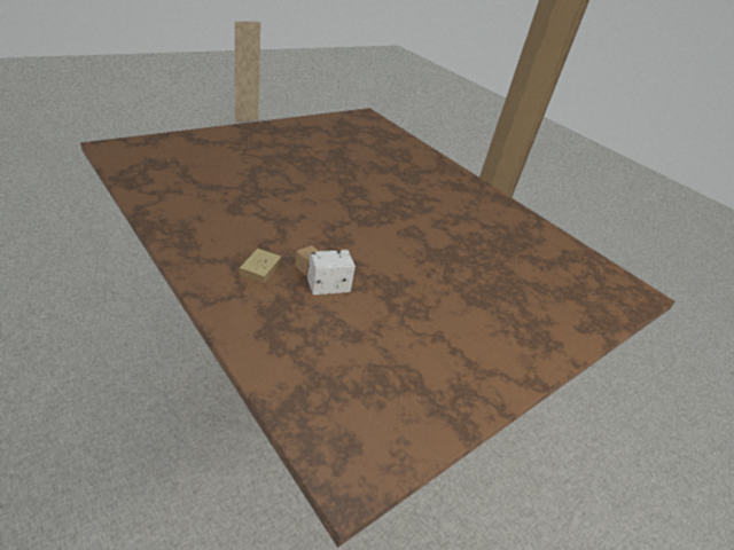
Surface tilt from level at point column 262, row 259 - 2°
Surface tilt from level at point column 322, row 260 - 0°
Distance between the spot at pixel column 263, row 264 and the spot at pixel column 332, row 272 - 0.169 m
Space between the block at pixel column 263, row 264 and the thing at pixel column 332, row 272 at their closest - 0.077 m
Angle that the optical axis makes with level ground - 38°
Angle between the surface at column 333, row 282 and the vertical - 0°
